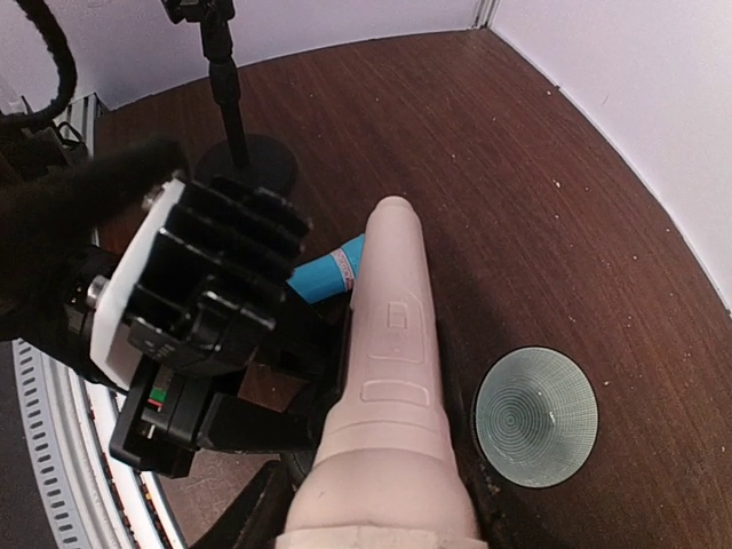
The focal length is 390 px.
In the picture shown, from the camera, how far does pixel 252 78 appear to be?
0.475m

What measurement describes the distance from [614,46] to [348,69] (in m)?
0.420

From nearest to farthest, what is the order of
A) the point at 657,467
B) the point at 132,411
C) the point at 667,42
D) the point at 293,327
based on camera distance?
the point at 132,411 → the point at 293,327 → the point at 657,467 → the point at 667,42

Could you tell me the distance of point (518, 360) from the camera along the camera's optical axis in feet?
0.938

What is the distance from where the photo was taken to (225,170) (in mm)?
377

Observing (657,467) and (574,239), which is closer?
(657,467)

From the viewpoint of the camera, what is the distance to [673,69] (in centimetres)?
38.3

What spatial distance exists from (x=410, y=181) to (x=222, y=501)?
36.2 centimetres

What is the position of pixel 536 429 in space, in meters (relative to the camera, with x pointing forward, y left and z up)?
(0.287, -0.139, -0.132)

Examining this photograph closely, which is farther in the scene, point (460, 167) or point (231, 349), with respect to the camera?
point (460, 167)

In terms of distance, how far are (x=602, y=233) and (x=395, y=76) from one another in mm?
353

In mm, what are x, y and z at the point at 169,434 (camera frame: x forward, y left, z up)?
(109, 67, -54)

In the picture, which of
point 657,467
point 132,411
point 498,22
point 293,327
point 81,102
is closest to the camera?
point 132,411

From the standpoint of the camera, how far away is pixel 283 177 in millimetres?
382

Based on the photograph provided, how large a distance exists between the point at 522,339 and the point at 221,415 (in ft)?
0.995

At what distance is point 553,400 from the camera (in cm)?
29.1

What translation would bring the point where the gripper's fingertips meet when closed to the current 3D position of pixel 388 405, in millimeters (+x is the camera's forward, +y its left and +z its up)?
(1, -2, 21)

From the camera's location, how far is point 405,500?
65 millimetres

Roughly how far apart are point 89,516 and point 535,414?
39.6cm

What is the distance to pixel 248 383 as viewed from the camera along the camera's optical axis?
11.89 inches

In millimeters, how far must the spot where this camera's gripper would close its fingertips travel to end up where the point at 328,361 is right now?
59

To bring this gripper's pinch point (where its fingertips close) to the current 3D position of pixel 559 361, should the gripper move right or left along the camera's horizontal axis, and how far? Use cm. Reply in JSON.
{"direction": "right", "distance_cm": 15.1}

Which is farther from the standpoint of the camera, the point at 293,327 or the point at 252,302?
the point at 293,327

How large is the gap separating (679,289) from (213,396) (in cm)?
54.2

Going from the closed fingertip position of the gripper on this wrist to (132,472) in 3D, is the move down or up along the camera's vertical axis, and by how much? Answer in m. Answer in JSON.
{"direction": "down", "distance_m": 0.114}

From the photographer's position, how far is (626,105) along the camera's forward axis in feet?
1.582

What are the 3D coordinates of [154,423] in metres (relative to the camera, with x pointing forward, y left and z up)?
(0.108, 0.072, -0.050)
